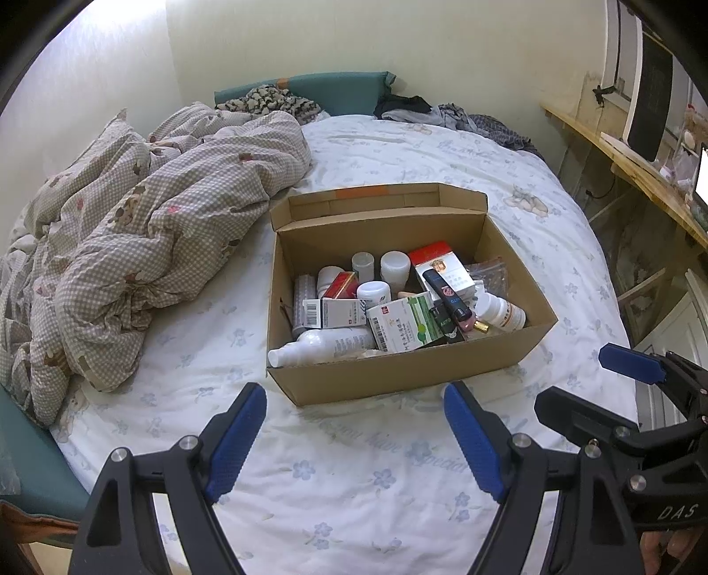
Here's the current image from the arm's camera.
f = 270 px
### What depth does the camera see the open cardboard box @ 398,376 at? In metres, please. Leave out the unit.
0.253

### Give me the difference in range between the spot at pixel 179,209 and the white spray bottle @ 327,345, the first being farther. In metres, please. Leave out the unit.
0.064

### Which of the crumpled checked duvet @ 145,230 and the spot at pixel 334,85 is at the front, depth-wise?
crumpled checked duvet @ 145,230

### From where this photo was taken, how far away is the spot at pixel 167,214? In metres, please. Leave out the unit.
0.294

